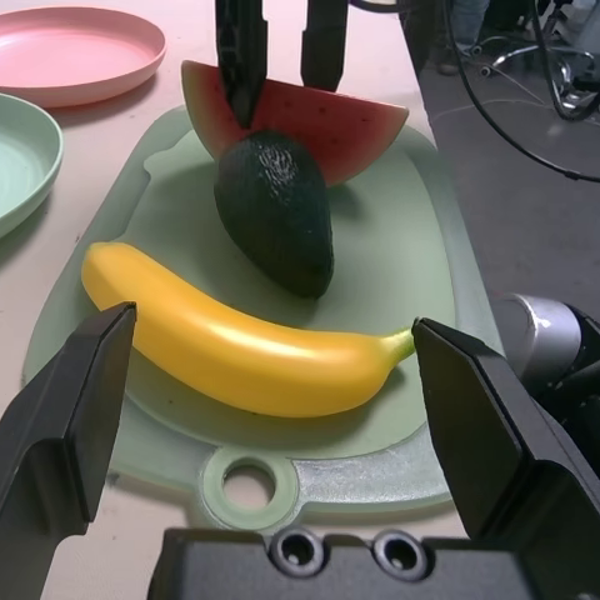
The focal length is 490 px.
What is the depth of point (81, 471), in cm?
8.4
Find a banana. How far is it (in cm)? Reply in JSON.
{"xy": [256, 365], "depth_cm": 18.7}
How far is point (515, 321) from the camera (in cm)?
45.4
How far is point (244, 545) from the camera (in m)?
0.060
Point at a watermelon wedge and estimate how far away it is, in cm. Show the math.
Position in the image: (346, 131)
Endpoints: (188, 107), (384, 150)
Apparent size = sqrt((384 - 188)^2 + (150 - 107)^2) = 201 px
Actual size: about 12.1 cm
Depth = focal length * actual size / apparent size = 490 * 12.1 / 201 = 29.5 cm
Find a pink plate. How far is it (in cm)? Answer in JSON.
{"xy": [54, 56], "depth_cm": 45.4}
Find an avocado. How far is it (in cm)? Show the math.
Position in the image: (271, 199)
Endpoints: (261, 132), (285, 287)
Apparent size = sqrt((285 - 261)^2 + (287 - 132)^2) = 157 px
Actual size: about 8.1 cm
Depth = focal length * actual size / apparent size = 490 * 8.1 / 157 = 25.3 cm
